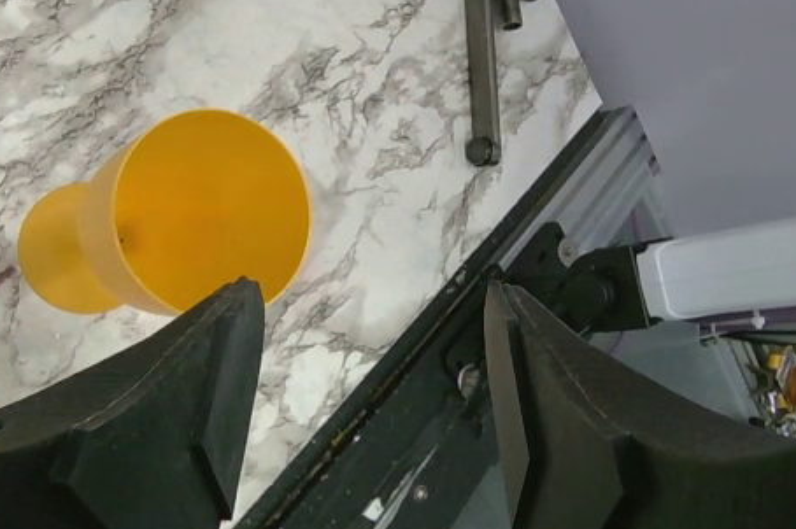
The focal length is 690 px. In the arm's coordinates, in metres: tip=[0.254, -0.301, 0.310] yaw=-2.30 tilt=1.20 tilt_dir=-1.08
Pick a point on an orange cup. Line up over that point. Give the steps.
Orange cup: pixel (197, 209)
Where the gripper would land: (31, 330)
Offset right in the image ≈ 0.044 m
Offset up in the image ≈ 0.057 m
Image right, in the arm's axes = (cos(yaw), sin(yaw)) = (cos(-2.30), sin(-2.30)) = (-0.666, -0.746)
Image up, in the arm's axes = (-sin(yaw), cos(yaw)) = (0.746, -0.666)
Move = offset right × image right + offset up × image up = 0.044 × (-0.666, -0.746) + 0.057 × (0.746, -0.666) = (0.013, -0.071) m
New position = tip + move = (0.254, -0.301) + (0.013, -0.071) = (0.267, -0.372) m
Length of the move = √(0.013² + (-0.071)²) = 0.072 m
Lined up before the move (within 0.02 m)? 0.072 ≥ 0.02, so no
